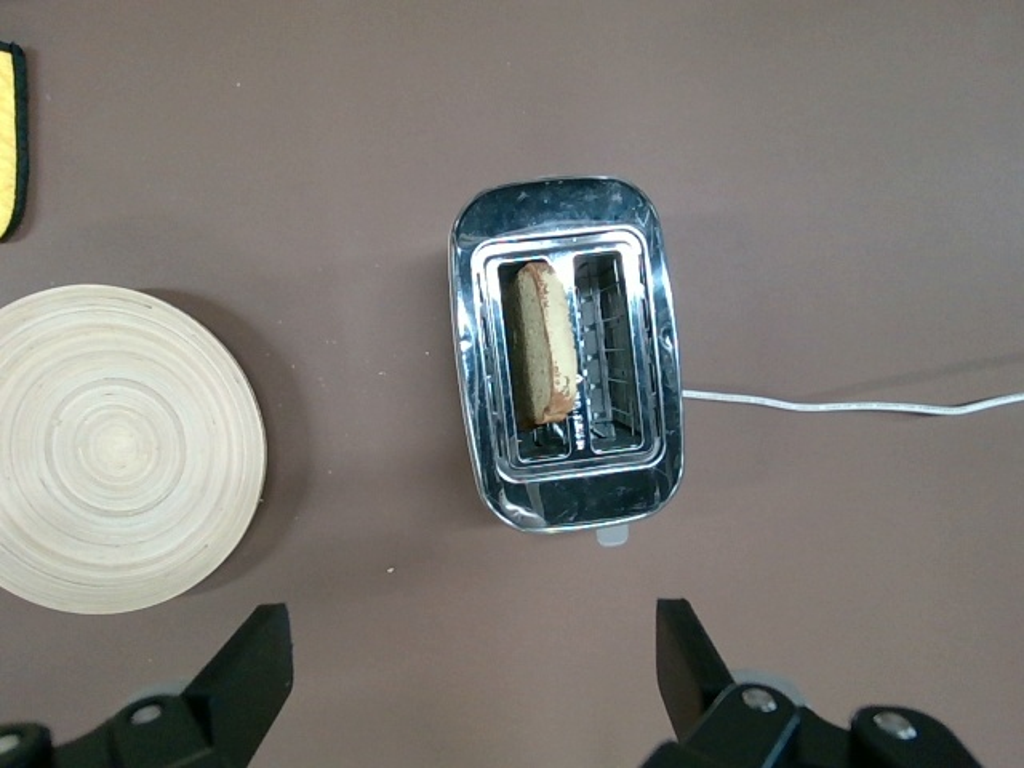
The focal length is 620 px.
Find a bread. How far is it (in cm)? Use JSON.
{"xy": [541, 343], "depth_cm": 41.2}
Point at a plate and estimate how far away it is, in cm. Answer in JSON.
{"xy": [133, 444], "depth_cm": 58.9}
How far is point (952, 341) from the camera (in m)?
0.620
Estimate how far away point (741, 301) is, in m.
0.611
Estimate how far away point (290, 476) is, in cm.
61.1
